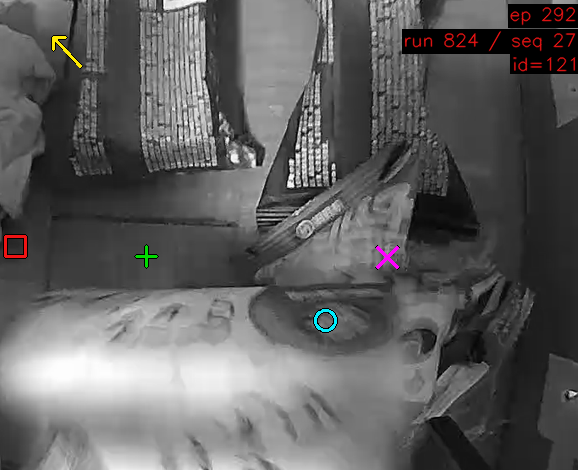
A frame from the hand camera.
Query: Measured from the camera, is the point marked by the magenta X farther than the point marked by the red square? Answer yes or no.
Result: No
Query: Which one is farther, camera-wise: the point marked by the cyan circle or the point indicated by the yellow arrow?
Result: point indicated by the yellow arrow
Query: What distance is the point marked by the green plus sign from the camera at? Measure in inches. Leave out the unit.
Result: 8.6
